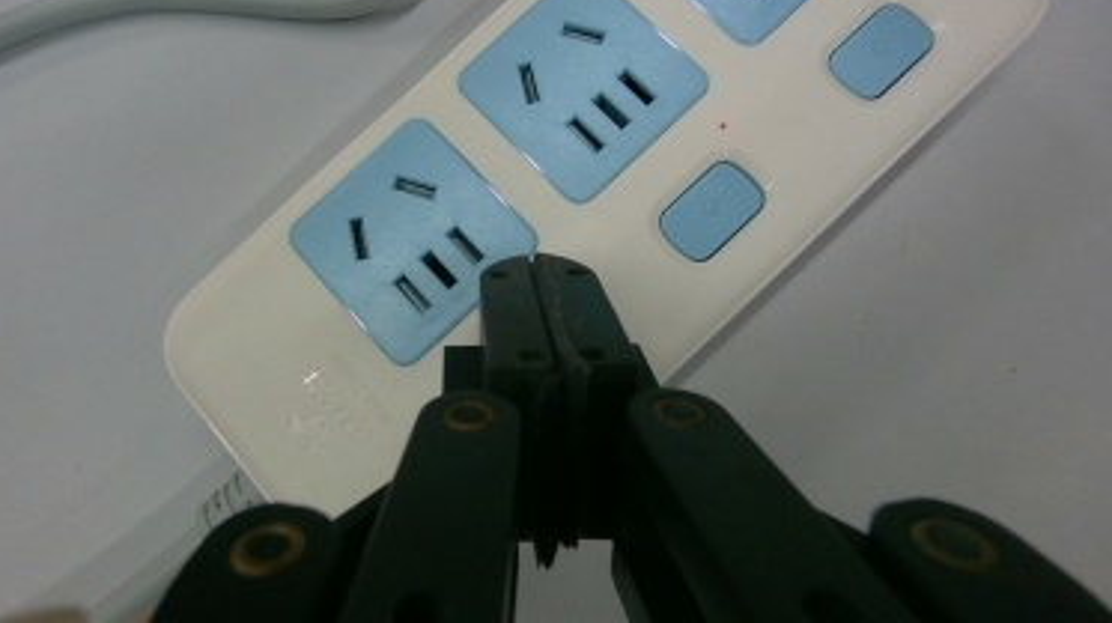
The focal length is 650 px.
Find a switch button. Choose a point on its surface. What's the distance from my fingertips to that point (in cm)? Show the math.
Where the fingertips would meet: pixel (535, 308), depth ≈ 11.4 cm
Switch button: pixel (711, 210), depth ≈ 11.3 cm
Ahead = object depth - fingertip depth = 11.3 - 11.4 = -0.1 cm
Right of the fingertips ≈ 3.1 cm
Down from the fingertips ≈ -1.7 cm
Distance = √(ahead² + right² + down²) = √((-0.1)² + 3.1² + (-1.7)²) = 3.5 cm
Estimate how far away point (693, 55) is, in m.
0.12
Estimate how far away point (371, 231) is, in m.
0.12
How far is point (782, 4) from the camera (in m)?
0.12
